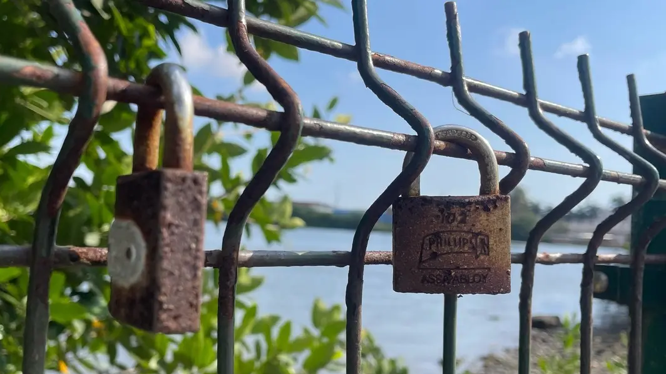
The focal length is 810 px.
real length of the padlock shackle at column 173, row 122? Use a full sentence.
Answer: The longest visible dimension of the padlock shackle at column 173, row 122 is 0.031m.
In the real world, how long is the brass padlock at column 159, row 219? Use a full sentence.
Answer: The real-world length of the brass padlock at column 159, row 219 comes to approximately 0.075m.
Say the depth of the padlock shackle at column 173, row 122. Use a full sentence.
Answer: The distance from the camera to the padlock shackle at column 173, row 122 comes out to 0.231m.
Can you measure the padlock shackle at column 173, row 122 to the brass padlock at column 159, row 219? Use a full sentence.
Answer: The distance of the padlock shackle at column 173, row 122 from the brass padlock at column 159, row 219 is about 0.029m.
